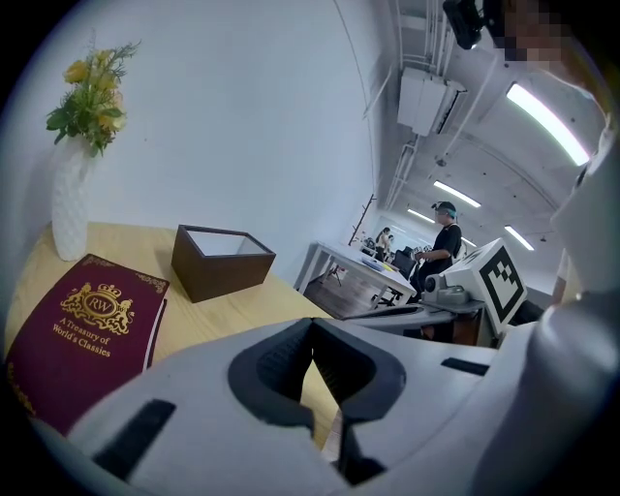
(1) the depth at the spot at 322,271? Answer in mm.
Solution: about 2173 mm
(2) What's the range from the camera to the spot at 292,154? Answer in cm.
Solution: about 64 cm
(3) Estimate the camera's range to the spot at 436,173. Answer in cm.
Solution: about 230 cm
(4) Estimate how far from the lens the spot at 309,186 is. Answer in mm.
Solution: about 894 mm
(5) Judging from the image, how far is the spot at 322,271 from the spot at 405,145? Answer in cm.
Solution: about 249 cm
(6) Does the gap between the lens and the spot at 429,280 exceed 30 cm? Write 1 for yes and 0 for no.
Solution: 0
